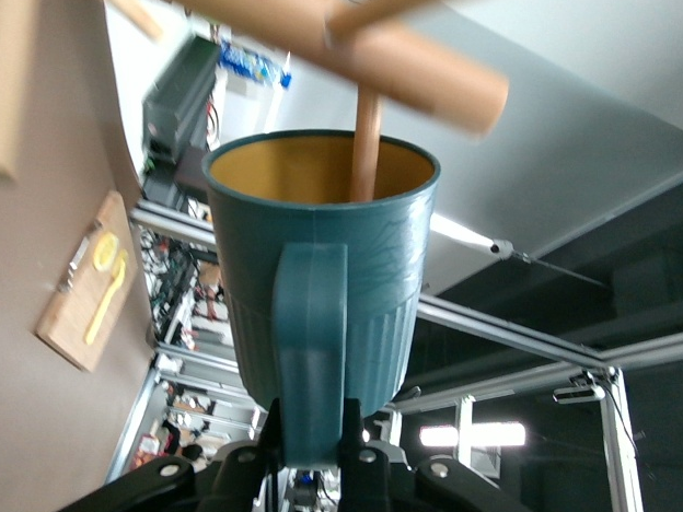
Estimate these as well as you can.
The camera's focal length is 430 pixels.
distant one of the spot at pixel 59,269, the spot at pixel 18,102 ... spot at pixel 59,269
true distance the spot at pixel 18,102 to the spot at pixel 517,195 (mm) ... 3305
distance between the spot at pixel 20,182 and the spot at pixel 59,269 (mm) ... 195
